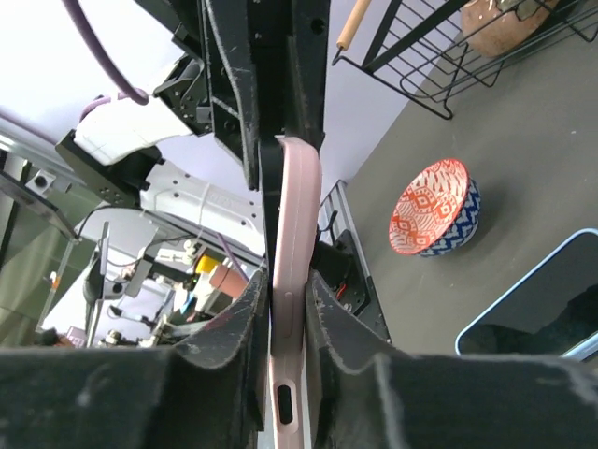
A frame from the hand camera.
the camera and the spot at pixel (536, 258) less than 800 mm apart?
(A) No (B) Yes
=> (B) Yes
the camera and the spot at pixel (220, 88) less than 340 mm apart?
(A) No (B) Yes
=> (B) Yes
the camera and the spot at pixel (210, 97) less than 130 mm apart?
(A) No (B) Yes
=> (A) No
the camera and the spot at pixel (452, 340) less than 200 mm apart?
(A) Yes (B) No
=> (B) No
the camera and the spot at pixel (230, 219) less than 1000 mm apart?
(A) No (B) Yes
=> (B) Yes
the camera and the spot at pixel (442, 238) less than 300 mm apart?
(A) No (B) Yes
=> (A) No
